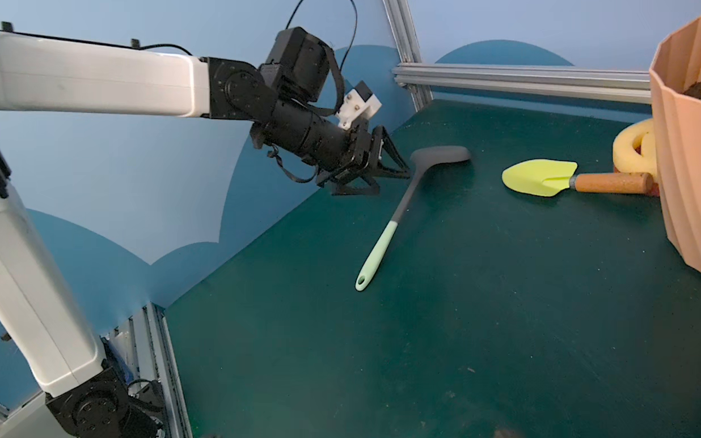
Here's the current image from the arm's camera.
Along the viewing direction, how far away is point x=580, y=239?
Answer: 17.9 in
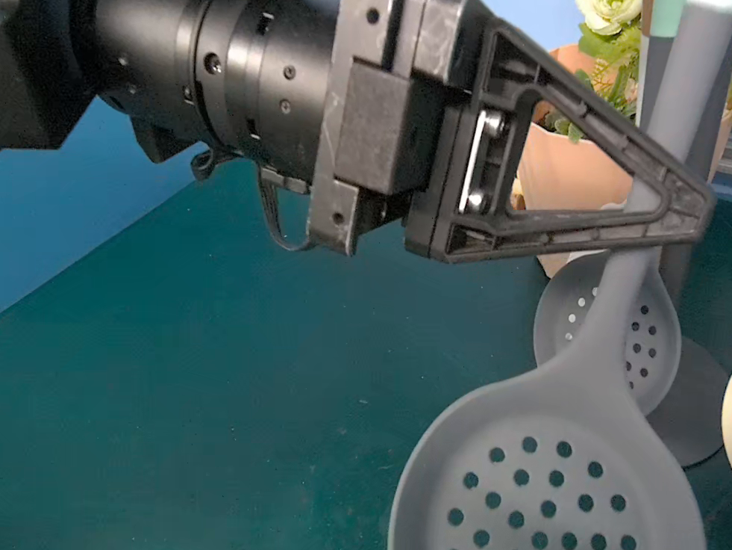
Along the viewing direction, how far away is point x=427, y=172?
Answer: 6.1 in
